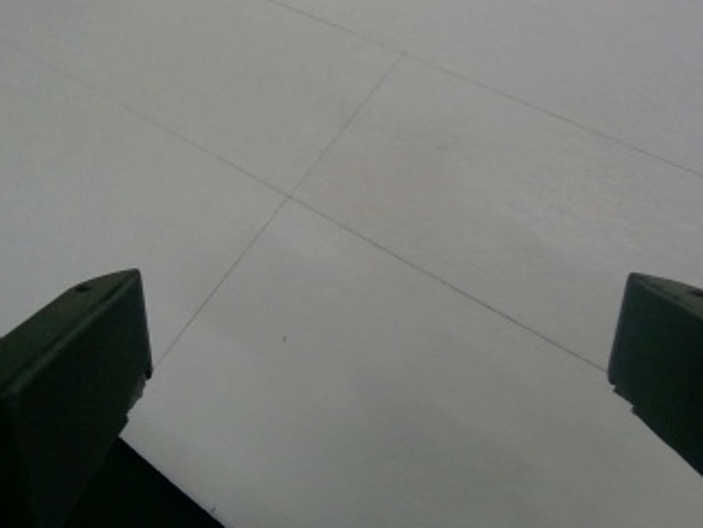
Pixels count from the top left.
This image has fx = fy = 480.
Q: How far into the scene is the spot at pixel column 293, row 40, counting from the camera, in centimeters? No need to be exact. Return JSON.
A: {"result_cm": 23}
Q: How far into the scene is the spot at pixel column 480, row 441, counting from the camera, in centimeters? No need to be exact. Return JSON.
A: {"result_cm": 16}
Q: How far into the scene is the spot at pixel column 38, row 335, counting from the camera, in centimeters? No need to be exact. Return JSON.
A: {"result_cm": 6}
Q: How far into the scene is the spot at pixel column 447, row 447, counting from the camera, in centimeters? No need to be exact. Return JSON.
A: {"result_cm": 16}
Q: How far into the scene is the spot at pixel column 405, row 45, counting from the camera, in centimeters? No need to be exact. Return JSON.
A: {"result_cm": 23}
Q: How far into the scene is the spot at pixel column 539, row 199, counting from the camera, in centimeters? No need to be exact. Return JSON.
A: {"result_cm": 19}
